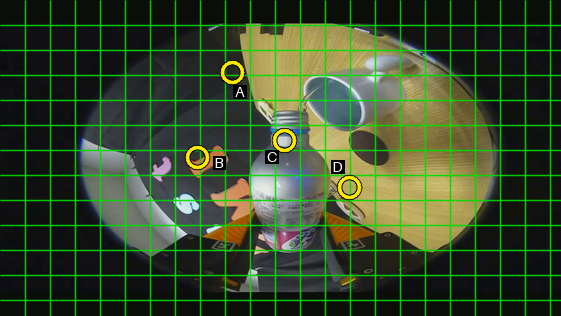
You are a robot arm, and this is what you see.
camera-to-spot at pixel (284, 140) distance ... 9 centimeters.
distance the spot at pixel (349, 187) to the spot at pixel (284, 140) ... 37 centimeters.
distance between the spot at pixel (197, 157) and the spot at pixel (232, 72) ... 66 centimeters.
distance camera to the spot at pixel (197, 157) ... 74 centimeters.
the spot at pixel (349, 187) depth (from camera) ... 40 centimeters.
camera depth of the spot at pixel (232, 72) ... 70 centimeters.
